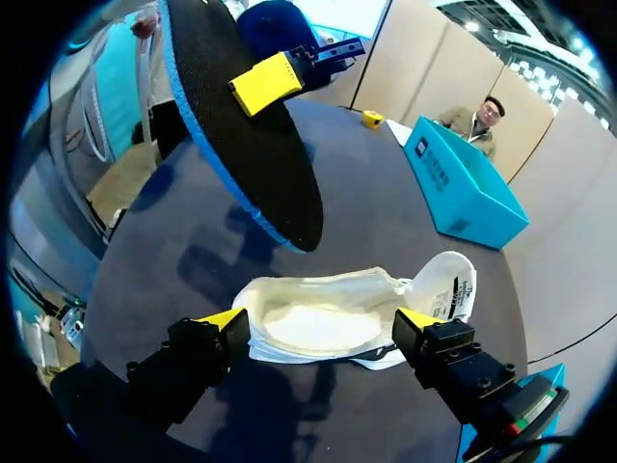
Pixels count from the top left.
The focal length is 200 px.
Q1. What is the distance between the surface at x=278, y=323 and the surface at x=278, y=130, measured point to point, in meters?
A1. 0.191

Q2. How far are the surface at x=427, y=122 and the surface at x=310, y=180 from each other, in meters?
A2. 0.555

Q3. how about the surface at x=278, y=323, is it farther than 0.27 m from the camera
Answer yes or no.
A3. No

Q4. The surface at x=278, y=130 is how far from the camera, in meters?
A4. 0.101

